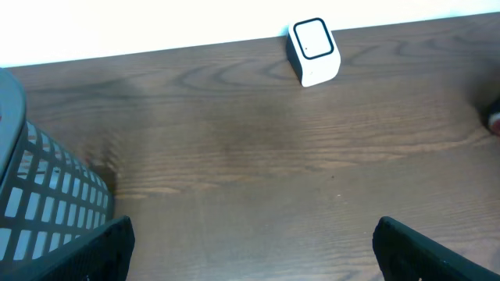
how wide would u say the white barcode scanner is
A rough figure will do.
4 inches.
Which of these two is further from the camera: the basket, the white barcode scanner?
The white barcode scanner.
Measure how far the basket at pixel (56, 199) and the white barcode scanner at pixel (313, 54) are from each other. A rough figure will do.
19 inches.
